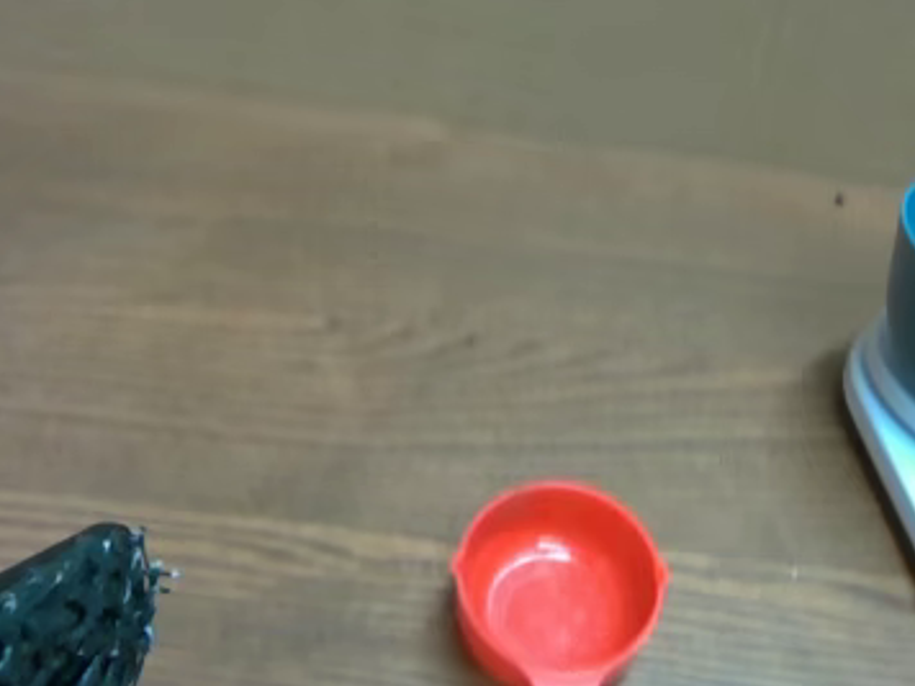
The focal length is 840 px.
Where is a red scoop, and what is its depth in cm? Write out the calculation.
Position in the image: (559, 566)
Opposite edges: (505, 682), (604, 493)
Size in the image = sqrt((604 - 505)^2 + (682 - 493)^2) = 213 px
Physical size: about 6.7 cm
Distance = focal length * physical size / size in the image = 840 * 6.7 / 213 = 26.4 cm
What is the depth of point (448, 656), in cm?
26.0
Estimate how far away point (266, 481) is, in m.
0.307
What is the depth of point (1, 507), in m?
0.280
